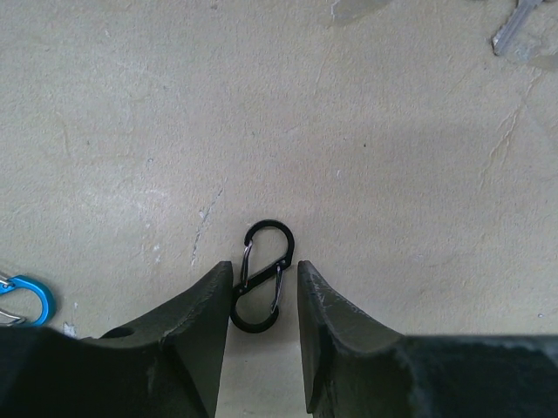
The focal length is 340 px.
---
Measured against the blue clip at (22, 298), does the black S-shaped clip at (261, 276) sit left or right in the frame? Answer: right
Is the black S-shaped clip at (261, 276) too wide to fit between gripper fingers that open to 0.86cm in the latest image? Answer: yes
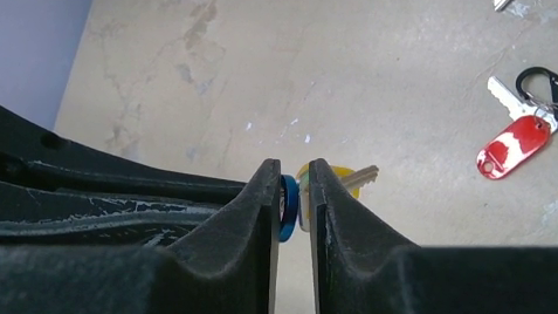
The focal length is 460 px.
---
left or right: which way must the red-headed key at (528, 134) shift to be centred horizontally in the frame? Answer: left
